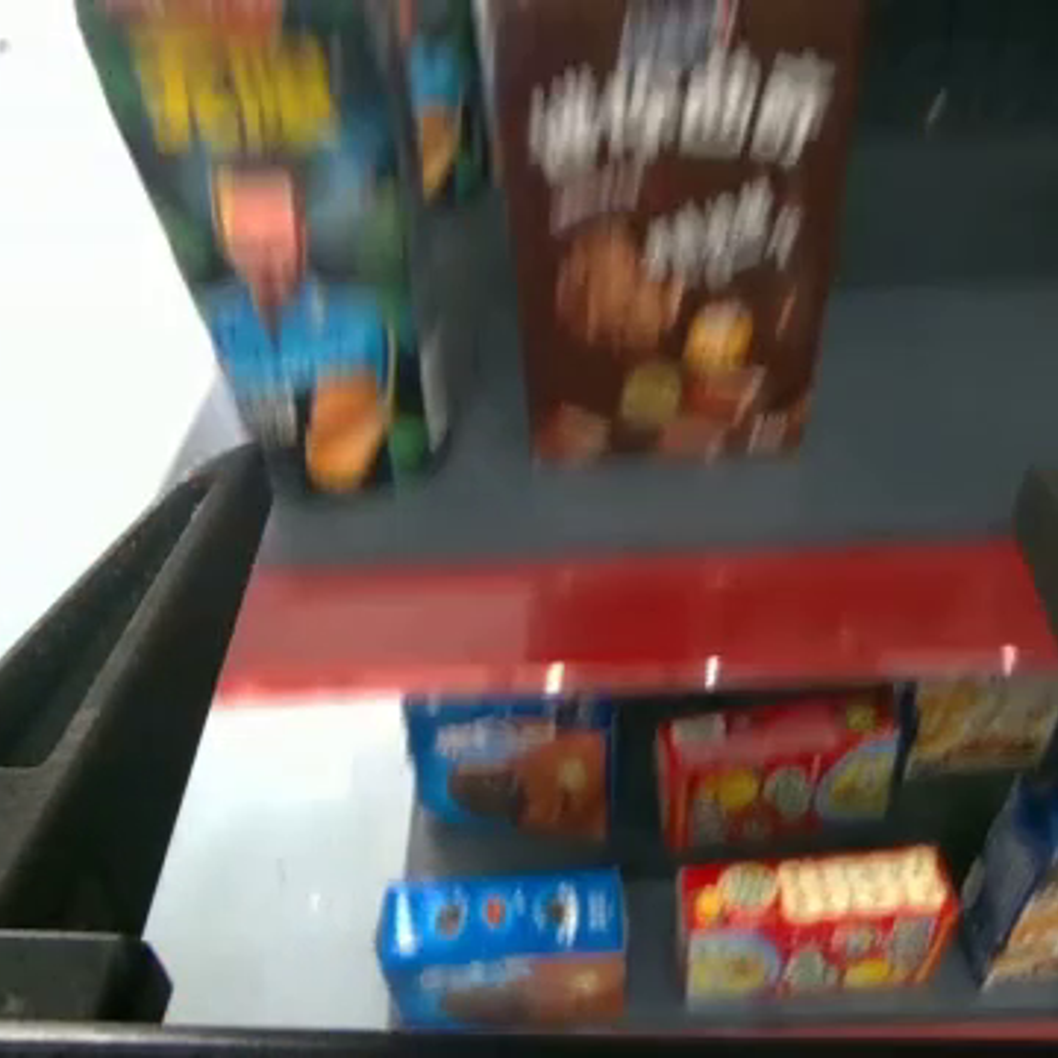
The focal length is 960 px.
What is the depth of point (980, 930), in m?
0.572
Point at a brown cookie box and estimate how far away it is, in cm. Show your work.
Position in the image: (677, 101)
Edge pixels: (512, 230), (836, 230)
Span in the image = 836 − 512 = 324 px
Real span ≈ 8.7 cm
Distance = focal length × real span ÷ span in the image = 960 × 8.7 ÷ 324 = 25.8 cm
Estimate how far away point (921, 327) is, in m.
0.367
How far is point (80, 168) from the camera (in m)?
2.518
